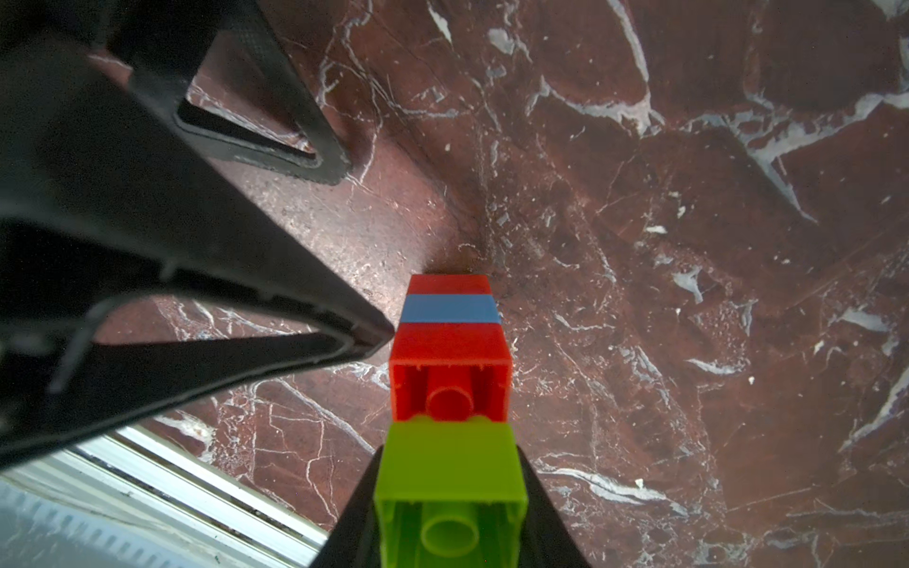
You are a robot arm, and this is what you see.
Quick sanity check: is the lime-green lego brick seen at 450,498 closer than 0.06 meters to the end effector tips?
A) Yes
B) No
A
